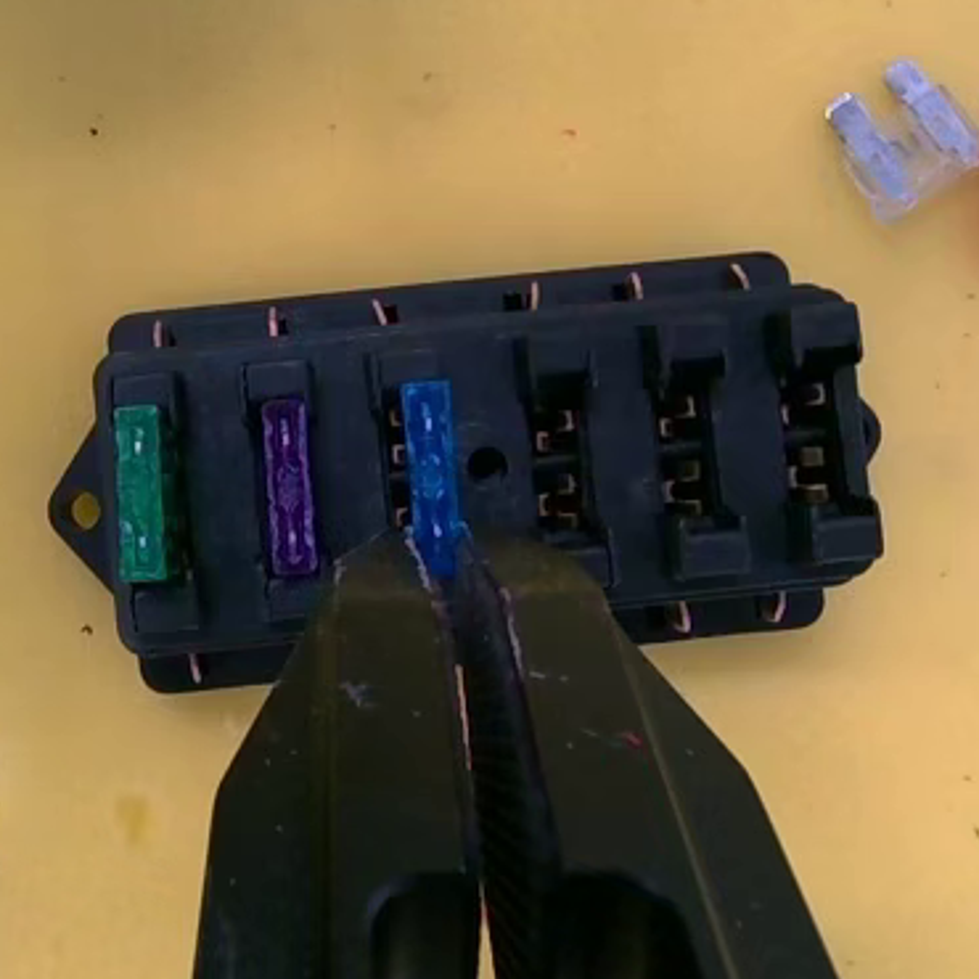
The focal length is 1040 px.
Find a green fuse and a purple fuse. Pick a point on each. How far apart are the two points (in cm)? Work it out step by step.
Green fuse: at (149, 559), depth ≈ 13.0 cm
Purple fuse: at (289, 506), depth ≈ 13.3 cm
Offset in the image plane ≈ 1.9 cm
Depth offset = 13.3 - 13.0 = 0.3 cm
Distance = √(offset in the image plane² + depth offset²) = √(1.9² + 0.3²) = 1.9 cm
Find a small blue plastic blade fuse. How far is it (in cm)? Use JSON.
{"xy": [427, 400], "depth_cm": 13.1}
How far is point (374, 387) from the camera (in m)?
0.134
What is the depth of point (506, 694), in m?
0.071
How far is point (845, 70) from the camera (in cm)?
15.8
